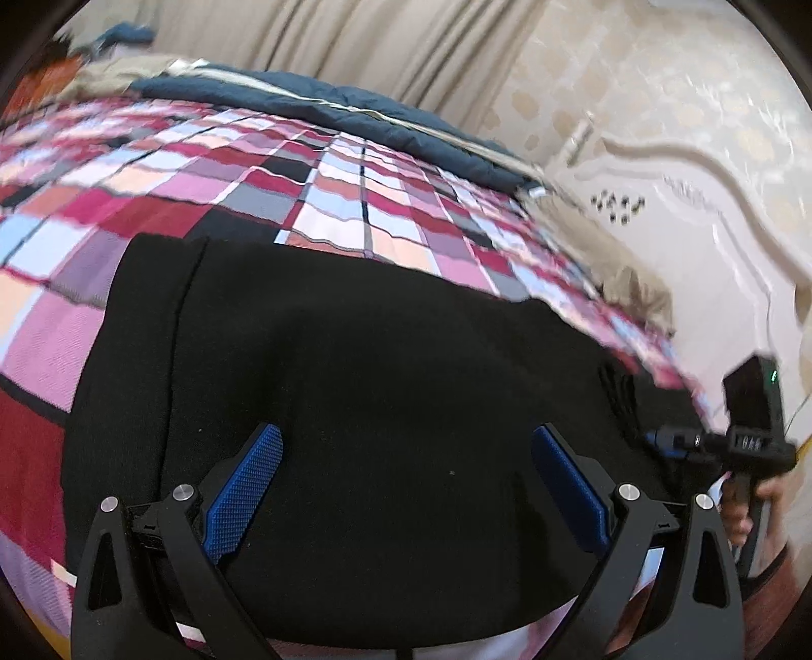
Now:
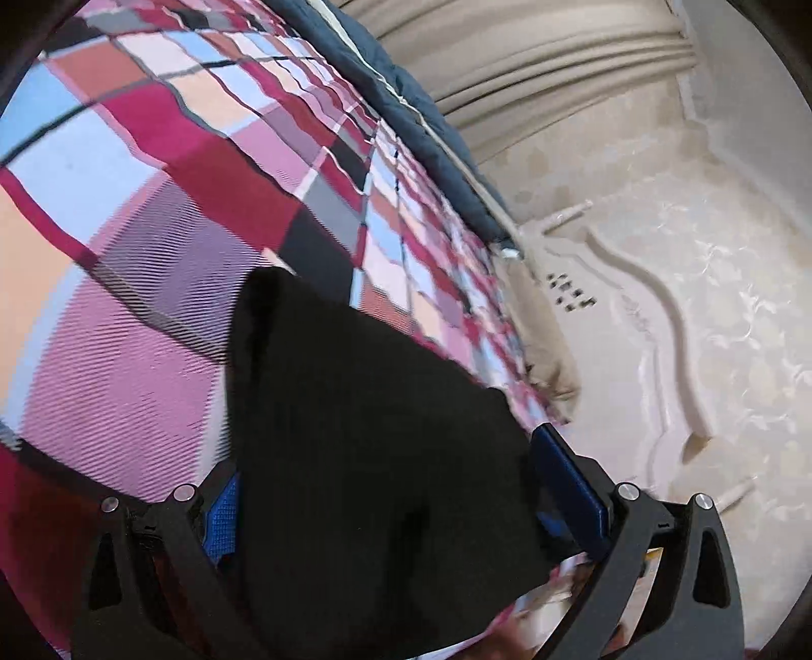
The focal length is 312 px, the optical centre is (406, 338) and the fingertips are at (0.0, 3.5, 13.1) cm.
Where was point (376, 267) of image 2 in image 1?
[317, 226]
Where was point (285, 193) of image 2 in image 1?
[199, 204]
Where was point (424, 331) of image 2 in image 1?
[394, 262]
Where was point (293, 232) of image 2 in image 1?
[202, 225]
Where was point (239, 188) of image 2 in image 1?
[154, 216]
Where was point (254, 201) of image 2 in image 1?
[166, 218]
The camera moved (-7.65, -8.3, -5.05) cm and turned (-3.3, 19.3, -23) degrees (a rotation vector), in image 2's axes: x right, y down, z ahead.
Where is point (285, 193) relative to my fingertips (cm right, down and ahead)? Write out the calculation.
In image 1: (199, 204)
Lens distortion: too large to triangulate
Estimated depth ~ 17.2 cm
Right of the camera ~ -7.7 cm
Down from the camera ~ -9.3 cm
From the fingertips = (right, down, depth) - fingertips = (-7.7, -9.3, 17.2) - (0.0, 3.5, 13.1) = (-7.7, -12.8, 4.1) cm
If I closed now, would that point be between the fingertips? no
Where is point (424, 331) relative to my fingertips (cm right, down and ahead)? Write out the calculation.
In image 1: (394, 262)
Lens distortion: small
Without the rotation = (394, 262) rotated by (3.3, -19.3, 23) degrees = (323, 218)
Parallax in y = 218 - 331 = -113 px
Pixels from centre = 218 - 338 = -120 px
Depth = (focal length * move down - pixels from centre * move ahead) / parallax = (312 * (-8.3) - (-120) * (-5.05)) / (-113) = (-2589.6 - 606) / (-113) = -3195.6 / (-113) = 28.3 cm
Right of the camera = (x - centre x) * depth / focal length = (424 - 406) * 28.3 / 312 = 1.6 cm
Down from the camera = (y - centre y) * depth / focal length = (331 - 338) * 28.3 / 312 = -0.6 cm
From the fingertips = (right, down, depth) - fingertips = (1.6, -0.6, 28.3) - (0.0, 3.5, 13.1) = (1.6, -4.1, 15.2) cm
If I closed now, would that point be between the fingertips? no
